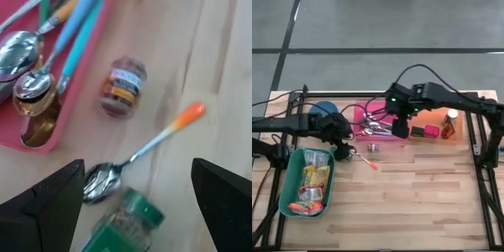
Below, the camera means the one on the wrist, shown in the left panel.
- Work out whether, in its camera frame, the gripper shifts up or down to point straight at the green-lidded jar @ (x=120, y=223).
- down
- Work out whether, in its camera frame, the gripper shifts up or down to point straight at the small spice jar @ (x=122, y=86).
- up
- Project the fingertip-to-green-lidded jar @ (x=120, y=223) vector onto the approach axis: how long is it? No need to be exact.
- ~51 millimeters
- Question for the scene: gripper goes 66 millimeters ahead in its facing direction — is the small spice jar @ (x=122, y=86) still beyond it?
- yep
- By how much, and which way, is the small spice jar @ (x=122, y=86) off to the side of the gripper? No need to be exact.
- left: 6 millimeters
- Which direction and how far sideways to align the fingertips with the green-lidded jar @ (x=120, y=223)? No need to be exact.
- left: 9 millimeters
